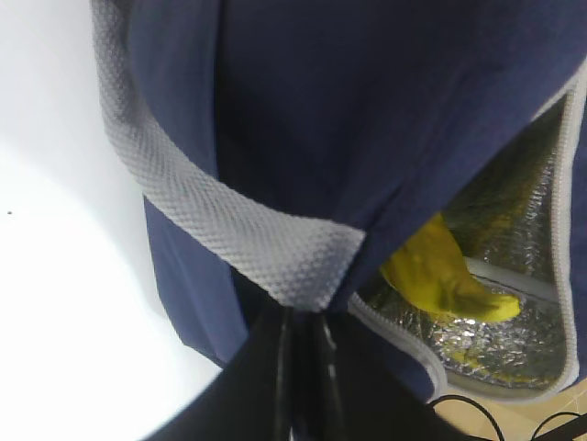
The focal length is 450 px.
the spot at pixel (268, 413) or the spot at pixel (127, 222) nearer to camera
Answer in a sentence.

Between the spot at pixel (127, 222) and the spot at pixel (268, 413), the nearer to the camera turns out to be the spot at pixel (268, 413).

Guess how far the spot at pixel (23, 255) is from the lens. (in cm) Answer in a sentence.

The photo places the spot at pixel (23, 255) at a depth of 24.1cm.

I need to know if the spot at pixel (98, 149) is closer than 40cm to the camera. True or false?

true

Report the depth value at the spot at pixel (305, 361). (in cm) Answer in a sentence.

The spot at pixel (305, 361) appears at a camera distance of 9.4cm.

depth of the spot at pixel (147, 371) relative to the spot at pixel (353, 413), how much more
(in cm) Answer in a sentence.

The spot at pixel (147, 371) sits deeper in the scene than the spot at pixel (353, 413), by 20.6cm.

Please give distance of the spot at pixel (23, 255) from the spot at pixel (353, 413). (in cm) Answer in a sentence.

Taking depth into account, the spot at pixel (23, 255) and the spot at pixel (353, 413) are 23.1cm apart.

